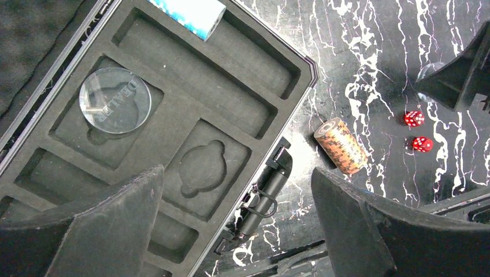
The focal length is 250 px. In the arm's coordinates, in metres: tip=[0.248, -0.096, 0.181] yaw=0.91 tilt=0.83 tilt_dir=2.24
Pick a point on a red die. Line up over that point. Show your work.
Red die: pixel (414, 116)
Going straight down, the gripper lands at: (208, 148)
Gap right in the picture ≈ 0.304 m
Gap up in the picture ≈ 0.037 m
Picture right, in the arm's axes = (cos(yaw), sin(yaw)) = (cos(0.91), sin(0.91)) = (0.614, 0.790)
Picture up, in the arm's axes = (-sin(yaw), cos(yaw)) = (-0.790, 0.614)
Move = gap right * picture right + gap up * picture up = 0.304 * (0.614, 0.790) + 0.037 * (-0.790, 0.614) = (0.157, 0.263) m
Goal = tip + move = (0.248, -0.096) + (0.157, 0.263) = (0.405, 0.167) m
Distance to move = sqrt(0.157^2 + 0.263^2) = 0.306 m
Already lined up (within 0.02 m)? 0.306 >= 0.02, so no
